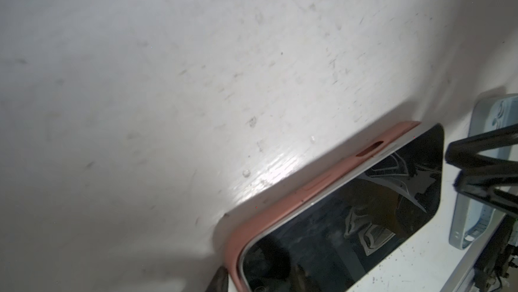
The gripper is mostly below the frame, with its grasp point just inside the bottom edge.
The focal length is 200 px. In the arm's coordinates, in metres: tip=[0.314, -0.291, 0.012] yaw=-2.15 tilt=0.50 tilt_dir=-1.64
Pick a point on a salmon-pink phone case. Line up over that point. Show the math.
Salmon-pink phone case: at (260, 225)
Going straight down, the gripper lands at: (256, 275)
Error right in the picture ≈ 0.001 m
Error up in the picture ≈ 0.026 m
Picture right, in the arm's axes = (cos(yaw), sin(yaw)) = (cos(-2.15), sin(-2.15)) = (-0.547, -0.837)
Picture up, in the arm's axes = (-sin(yaw), cos(yaw)) = (0.837, -0.547)
Move = error right × picture right + error up × picture up = 0.001 × (-0.547, -0.837) + 0.026 × (0.837, -0.547) = (0.021, -0.015) m
Target = tip + move = (0.314, -0.291) + (0.021, -0.015) = (0.335, -0.306) m
Distance to move = √(0.021² + (-0.015)²) = 0.026 m
Lined up to begin with (within 0.02 m)? 0.026 ≥ 0.02, so no
